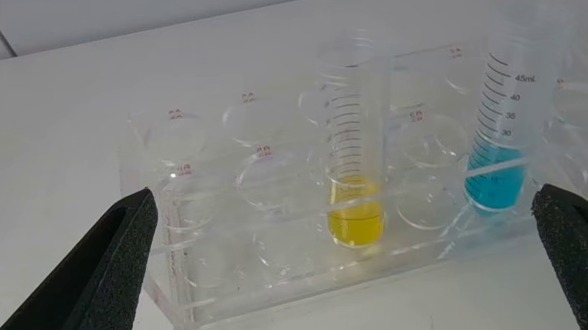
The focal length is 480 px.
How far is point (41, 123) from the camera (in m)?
0.331
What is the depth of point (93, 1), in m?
0.356
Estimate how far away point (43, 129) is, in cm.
32.7
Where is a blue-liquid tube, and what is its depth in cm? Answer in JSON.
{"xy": [530, 29], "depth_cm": 17.5}
